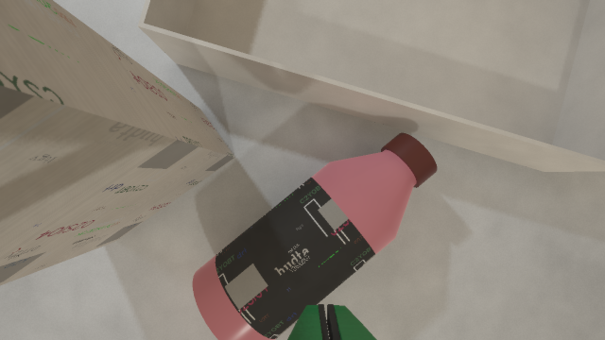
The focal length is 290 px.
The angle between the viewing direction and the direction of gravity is 3 deg.
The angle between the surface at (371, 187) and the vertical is 58 deg.
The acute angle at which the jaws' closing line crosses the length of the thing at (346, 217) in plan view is 40 deg.
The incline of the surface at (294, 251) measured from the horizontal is 14 deg.
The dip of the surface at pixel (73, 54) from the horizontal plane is 90 deg.
